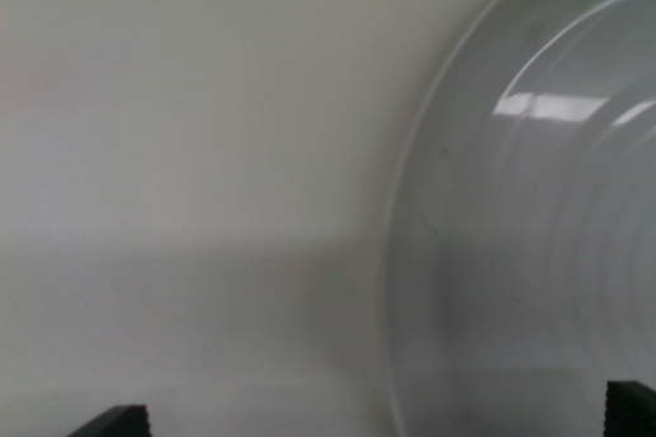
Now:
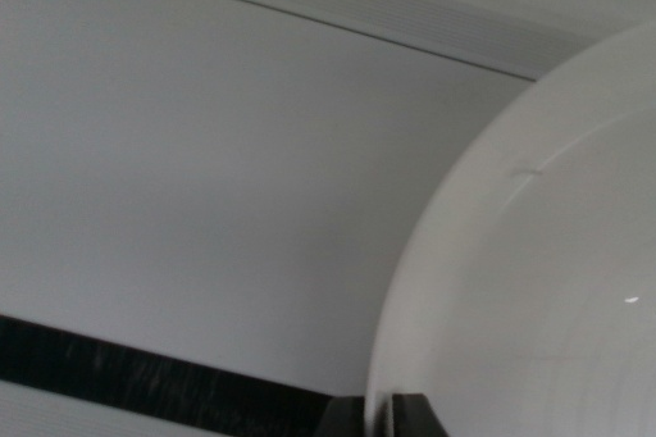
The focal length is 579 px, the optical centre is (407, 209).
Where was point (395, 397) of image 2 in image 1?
on the gripper
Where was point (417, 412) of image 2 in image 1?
on the gripper
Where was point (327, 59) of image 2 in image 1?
out of view
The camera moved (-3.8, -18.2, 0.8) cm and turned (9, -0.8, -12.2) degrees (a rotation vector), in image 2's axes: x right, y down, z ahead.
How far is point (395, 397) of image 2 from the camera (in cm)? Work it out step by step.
Match in image 1: it moves with the camera, so can't triangulate
Estimated depth ≈ 10.8 cm
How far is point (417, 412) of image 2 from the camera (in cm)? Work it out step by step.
Match in image 1: it moves with the camera, so can't triangulate
Estimated depth ≈ 10.0 cm
